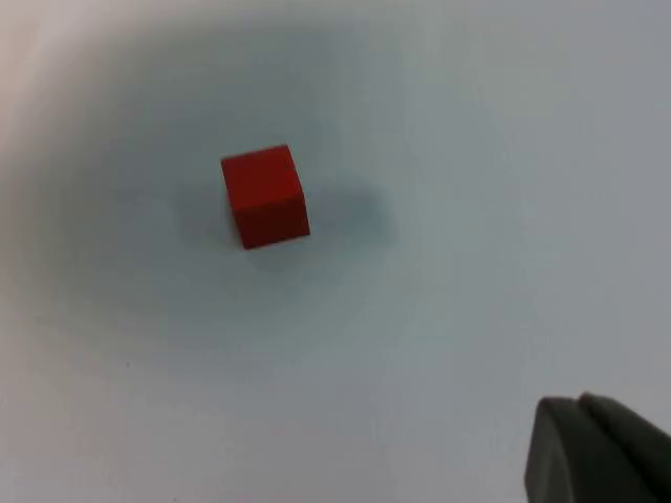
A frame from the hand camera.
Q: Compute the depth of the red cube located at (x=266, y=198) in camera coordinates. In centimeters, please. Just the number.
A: 42.7
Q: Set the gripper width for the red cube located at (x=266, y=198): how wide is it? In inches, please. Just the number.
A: 1.9
